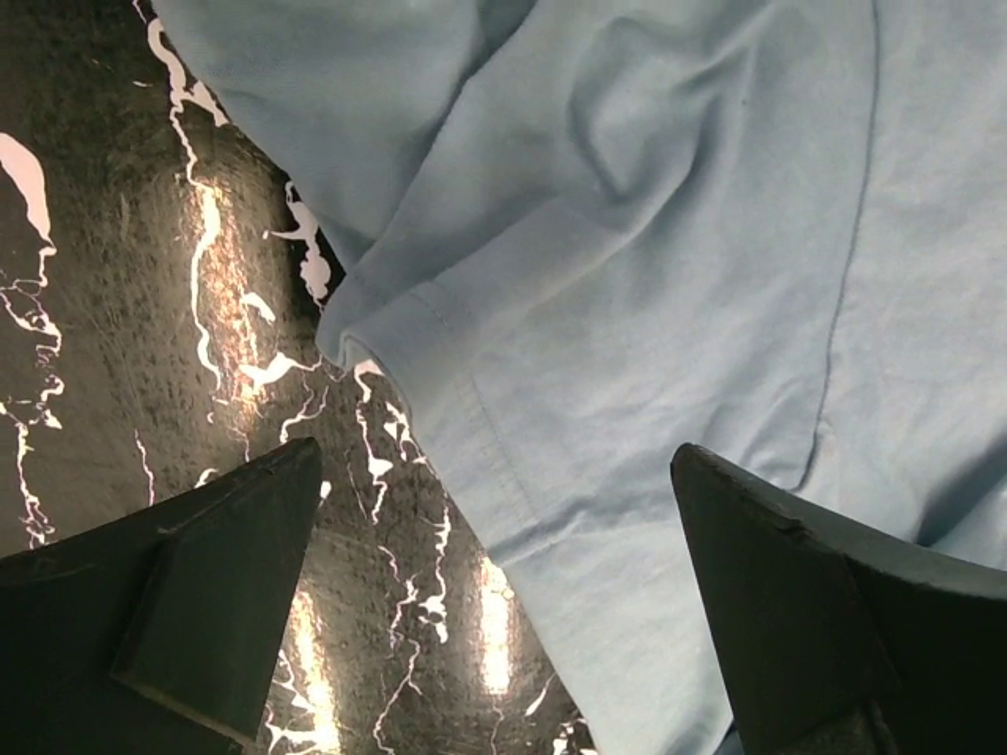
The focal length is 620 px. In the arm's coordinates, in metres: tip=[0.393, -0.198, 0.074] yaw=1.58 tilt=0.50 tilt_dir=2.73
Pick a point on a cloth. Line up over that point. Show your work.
Cloth: at (631, 228)
Spot straight below the gripper: (469, 391)
Offset right in the image ≈ 0.048 m
Offset up in the image ≈ 0.048 m
Image right, in the arm's axes = (cos(yaw), sin(yaw)) = (cos(1.58), sin(1.58)) = (-0.009, 1.000)
Image up, in the arm's axes = (-sin(yaw), cos(yaw)) = (-1.000, -0.009)
Move = offset right × image right + offset up × image up = 0.048 × (-0.009, 1.000) + 0.048 × (-1.000, -0.009) = (-0.048, 0.048) m
New position = tip + move = (0.393, -0.198) + (-0.048, 0.048) = (0.345, -0.150) m
Distance to move = √((-0.048)² + 0.048²) = 0.068 m
Lined up to begin with (within 0.02 m)? 0.068 ≥ 0.02, so no
